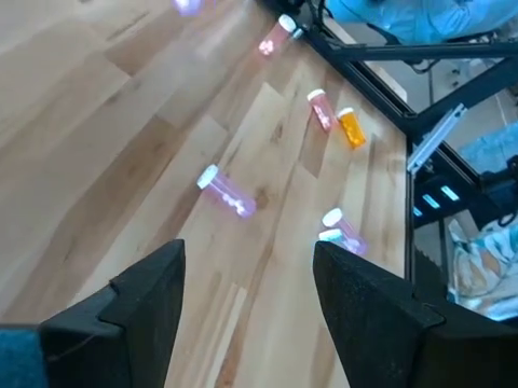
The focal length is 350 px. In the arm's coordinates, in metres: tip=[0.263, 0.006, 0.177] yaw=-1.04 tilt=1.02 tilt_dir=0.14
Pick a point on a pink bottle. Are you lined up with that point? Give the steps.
Pink bottle: at (214, 182)
Going straight down, the gripper lands at: (96, 345)
Error right in the picture ≈ 0.084 m
Error up in the picture ≈ 0.161 m
Picture right, in the arm's axes = (cos(yaw), sin(yaw)) = (cos(-1.04), sin(-1.04)) = (0.506, -0.862)
Picture up, in the arm's axes = (-sin(yaw), cos(yaw)) = (0.862, 0.506)
Move = error right × picture right + error up × picture up = 0.084 × (0.506, -0.862) + 0.161 × (0.862, 0.506) = (0.181, 0.009) m
Goal = tip + move = (0.263, 0.006) + (0.181, 0.009) = (0.444, 0.015) m
Distance to move = √(0.181² + 0.009²) = 0.181 m
Lined up (within 0.02 m)? 0.181 ≥ 0.02, so no
